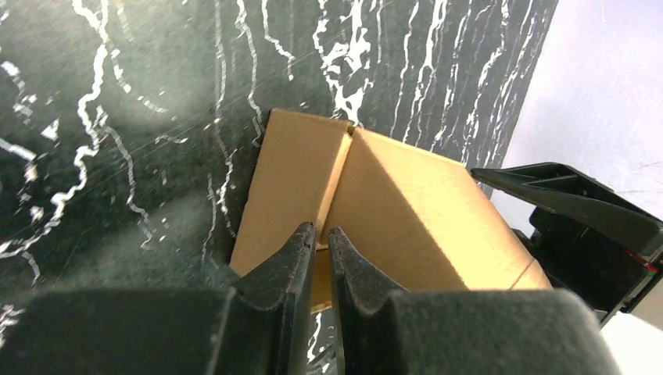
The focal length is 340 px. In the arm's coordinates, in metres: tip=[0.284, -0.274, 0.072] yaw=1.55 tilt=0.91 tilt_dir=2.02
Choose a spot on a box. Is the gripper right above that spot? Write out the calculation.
Box: at (342, 177)
Spot straight below the gripper: (274, 206)
Offset right in the picture ≈ 0.018 m
Offset up in the picture ≈ 0.018 m
Picture right, in the arm's axes = (cos(yaw), sin(yaw)) = (cos(1.55), sin(1.55)) = (0.021, 1.000)
Picture up, in the arm's axes = (-sin(yaw), cos(yaw)) = (-1.000, 0.021)
Move = offset right × picture right + offset up × picture up = 0.018 × (0.021, 1.000) + 0.018 × (-1.000, 0.021) = (-0.018, 0.018) m
Goal = tip + move = (0.284, -0.274) + (-0.018, 0.018) = (0.266, -0.256) m
Distance to move = √((-0.018)² + 0.018²) = 0.025 m
Lined up (within 0.02 m)? 0.025 ≥ 0.02, so no
